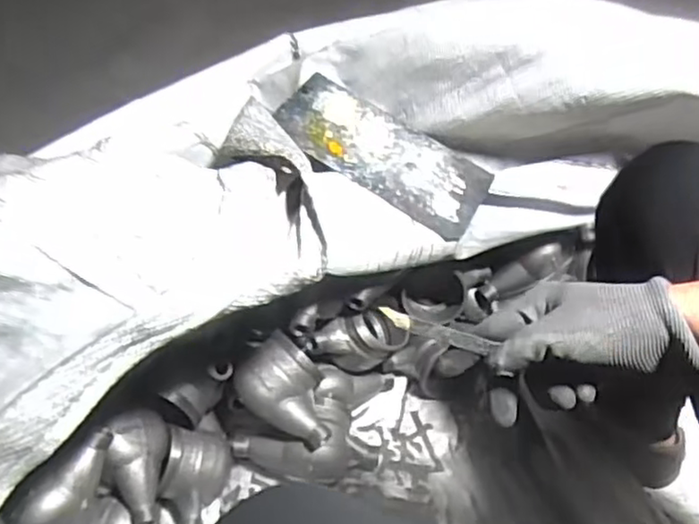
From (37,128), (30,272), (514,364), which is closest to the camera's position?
(514,364)

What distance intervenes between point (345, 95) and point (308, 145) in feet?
0.303

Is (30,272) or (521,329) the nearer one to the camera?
(521,329)

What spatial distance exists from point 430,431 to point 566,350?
1.374ft

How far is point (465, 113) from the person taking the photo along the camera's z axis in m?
0.710

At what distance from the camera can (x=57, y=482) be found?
65.6 cm

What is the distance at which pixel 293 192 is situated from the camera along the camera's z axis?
62.6 cm

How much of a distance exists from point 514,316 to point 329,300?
34.2cm

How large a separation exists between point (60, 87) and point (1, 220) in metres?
1.012

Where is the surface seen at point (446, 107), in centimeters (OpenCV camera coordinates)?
(10.2, -16.3, 72.5)

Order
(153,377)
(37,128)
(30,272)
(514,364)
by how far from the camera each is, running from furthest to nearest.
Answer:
1. (37,128)
2. (153,377)
3. (30,272)
4. (514,364)

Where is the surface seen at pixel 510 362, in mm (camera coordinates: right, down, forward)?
(98, 62, 416)

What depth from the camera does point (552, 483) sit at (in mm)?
728

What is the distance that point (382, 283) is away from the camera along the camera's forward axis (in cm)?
72.7

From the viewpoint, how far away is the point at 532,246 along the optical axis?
2.558 ft

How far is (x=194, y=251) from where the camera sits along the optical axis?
0.517m

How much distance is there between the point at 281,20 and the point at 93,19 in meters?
0.348

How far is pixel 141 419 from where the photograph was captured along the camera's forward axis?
2.361ft

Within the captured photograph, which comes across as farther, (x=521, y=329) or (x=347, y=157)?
(x=347, y=157)

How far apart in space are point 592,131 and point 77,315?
48.9 cm

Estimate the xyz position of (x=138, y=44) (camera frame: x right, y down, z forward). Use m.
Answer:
(-0.394, -0.408, 1.314)

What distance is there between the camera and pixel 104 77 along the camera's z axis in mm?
1381

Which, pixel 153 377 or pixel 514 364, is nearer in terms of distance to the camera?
pixel 514 364
